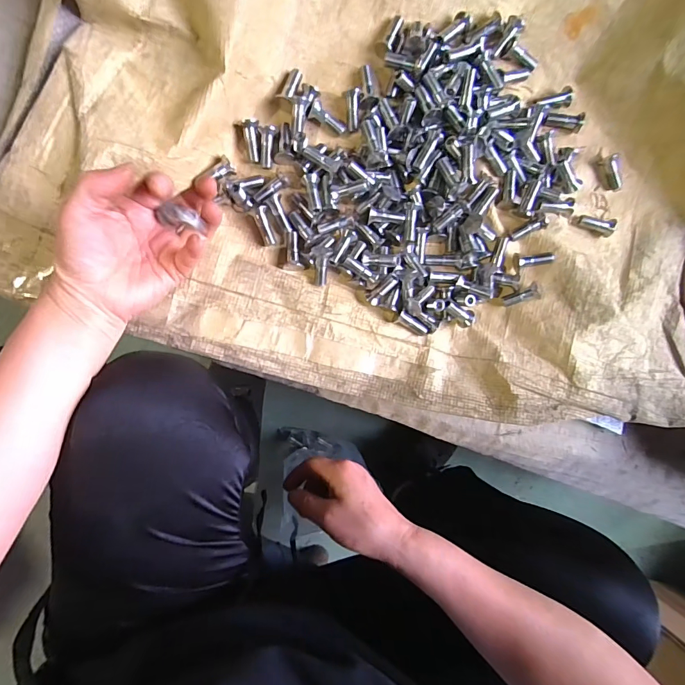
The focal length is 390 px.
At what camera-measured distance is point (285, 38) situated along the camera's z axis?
14.16 inches

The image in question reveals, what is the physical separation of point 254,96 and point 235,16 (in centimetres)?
6.1

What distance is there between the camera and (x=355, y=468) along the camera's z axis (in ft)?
1.160

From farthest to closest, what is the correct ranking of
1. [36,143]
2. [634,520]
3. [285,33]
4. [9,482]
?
1. [634,520]
2. [285,33]
3. [36,143]
4. [9,482]

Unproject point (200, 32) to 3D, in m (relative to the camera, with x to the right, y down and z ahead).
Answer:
(-0.117, -0.256, 0.325)

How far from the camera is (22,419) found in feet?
0.828

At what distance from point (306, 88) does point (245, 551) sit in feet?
1.470

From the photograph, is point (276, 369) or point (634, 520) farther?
point (634, 520)

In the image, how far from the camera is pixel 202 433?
29.5cm

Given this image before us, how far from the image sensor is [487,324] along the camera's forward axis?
0.406 metres

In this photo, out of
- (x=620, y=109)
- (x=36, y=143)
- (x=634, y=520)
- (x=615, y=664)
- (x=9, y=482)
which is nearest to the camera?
(x=9, y=482)

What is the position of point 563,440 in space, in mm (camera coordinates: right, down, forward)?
(243, 108, 434)

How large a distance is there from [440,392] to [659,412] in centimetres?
21.9

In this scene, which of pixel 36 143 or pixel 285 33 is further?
pixel 285 33

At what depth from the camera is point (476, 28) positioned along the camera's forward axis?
1.289ft

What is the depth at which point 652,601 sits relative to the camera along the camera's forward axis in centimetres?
32.8

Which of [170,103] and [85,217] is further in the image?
[170,103]

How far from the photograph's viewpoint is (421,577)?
306 millimetres

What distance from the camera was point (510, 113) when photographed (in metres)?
0.385

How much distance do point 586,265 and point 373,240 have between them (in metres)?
0.213

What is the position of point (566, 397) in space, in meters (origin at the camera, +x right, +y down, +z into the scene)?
(0.210, 0.051, 0.370)

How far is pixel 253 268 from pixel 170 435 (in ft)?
0.544

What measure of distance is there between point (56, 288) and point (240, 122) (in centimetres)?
21.1
